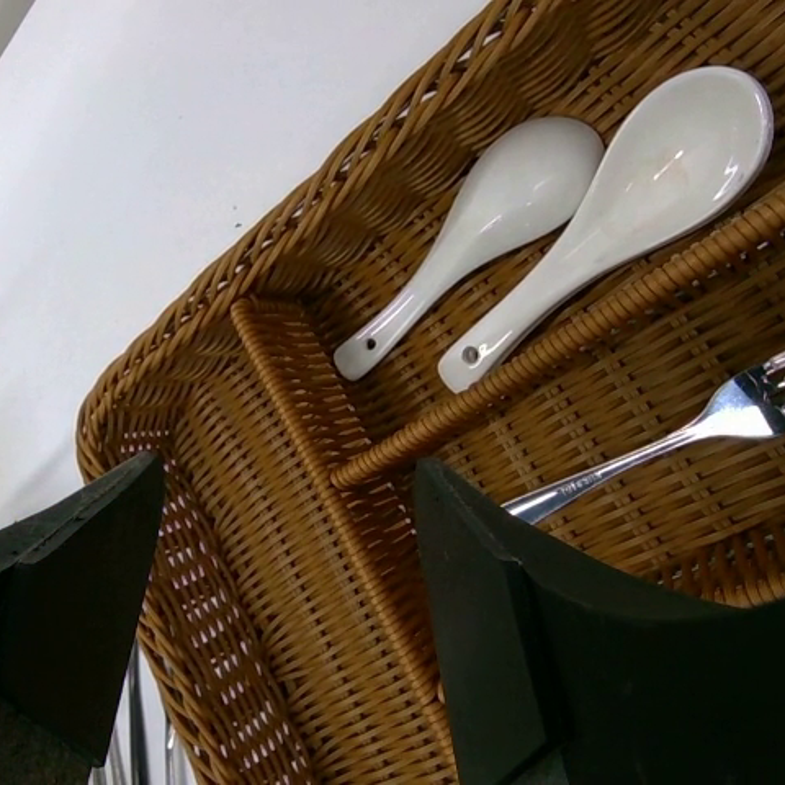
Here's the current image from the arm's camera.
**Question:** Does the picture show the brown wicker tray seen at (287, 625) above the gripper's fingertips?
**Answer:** No.

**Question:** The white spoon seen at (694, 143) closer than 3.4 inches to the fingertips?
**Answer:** No.

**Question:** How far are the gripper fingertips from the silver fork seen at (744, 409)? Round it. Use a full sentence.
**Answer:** Distance from the claw tips to the silver fork seen at (744, 409) is estimated at 6 inches.

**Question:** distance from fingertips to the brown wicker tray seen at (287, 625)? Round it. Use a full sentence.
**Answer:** Right now, the brown wicker tray seen at (287, 625) is 8 inches from the gripper tips.

